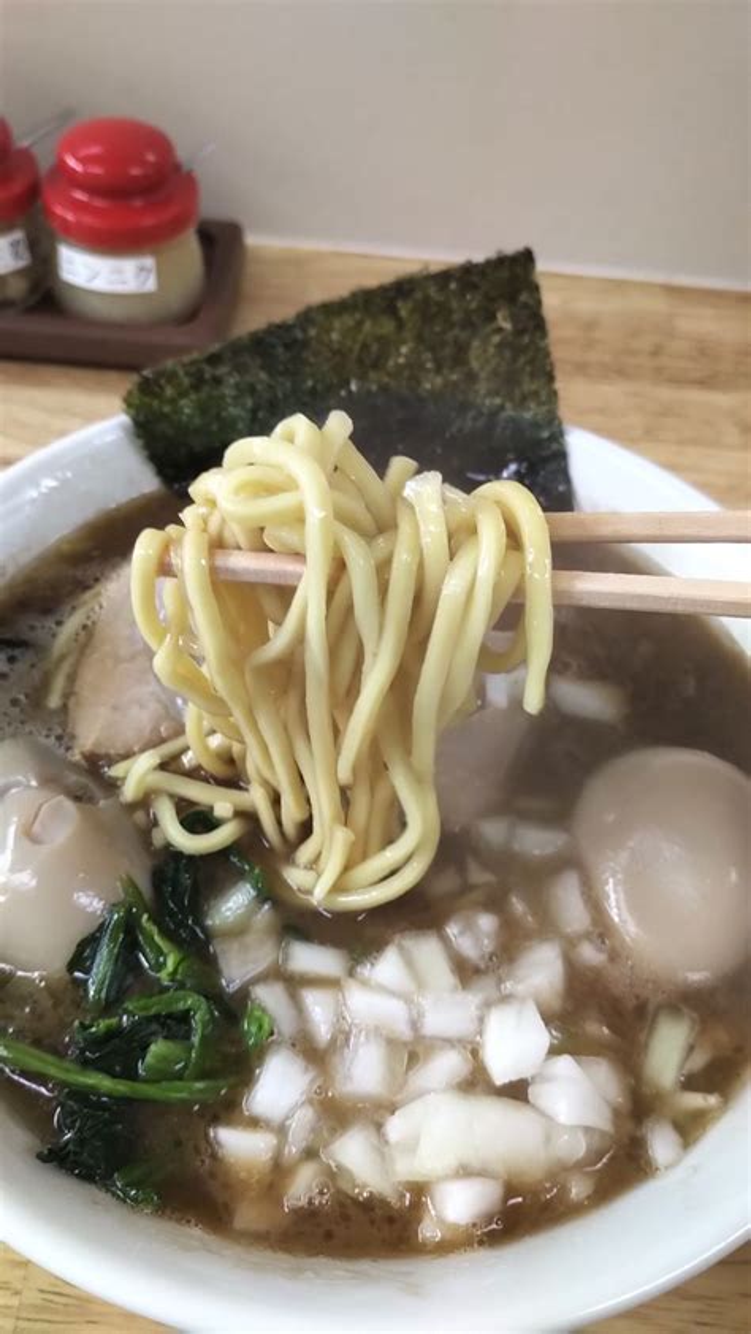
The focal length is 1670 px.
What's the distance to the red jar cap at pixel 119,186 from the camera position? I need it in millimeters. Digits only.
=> 612
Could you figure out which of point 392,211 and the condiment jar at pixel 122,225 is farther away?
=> point 392,211
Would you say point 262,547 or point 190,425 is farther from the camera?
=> point 190,425
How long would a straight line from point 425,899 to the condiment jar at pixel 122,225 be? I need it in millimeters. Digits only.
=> 279
